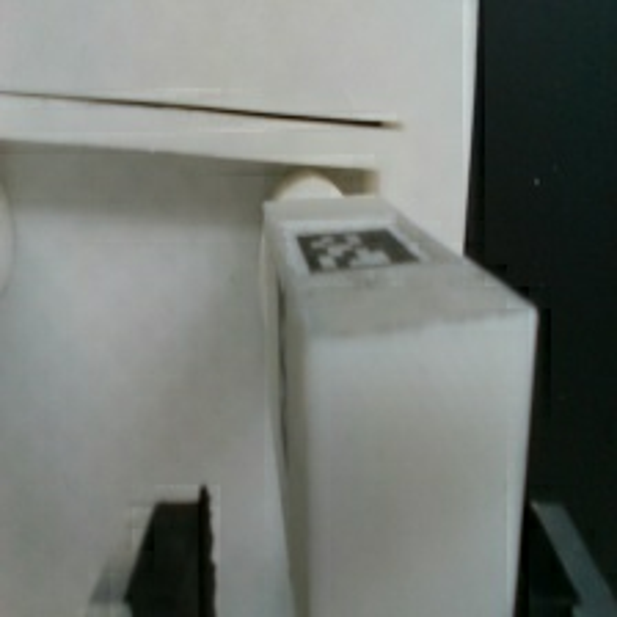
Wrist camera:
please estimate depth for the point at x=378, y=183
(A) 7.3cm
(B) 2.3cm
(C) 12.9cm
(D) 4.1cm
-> (C)
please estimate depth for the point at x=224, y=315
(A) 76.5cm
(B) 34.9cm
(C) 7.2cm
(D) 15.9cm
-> (D)
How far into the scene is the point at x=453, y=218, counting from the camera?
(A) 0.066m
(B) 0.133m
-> (B)
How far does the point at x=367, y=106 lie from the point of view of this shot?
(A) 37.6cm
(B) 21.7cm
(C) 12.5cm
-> (C)
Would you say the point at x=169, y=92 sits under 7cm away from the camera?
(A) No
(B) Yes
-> (A)
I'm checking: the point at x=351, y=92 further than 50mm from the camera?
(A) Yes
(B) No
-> (A)
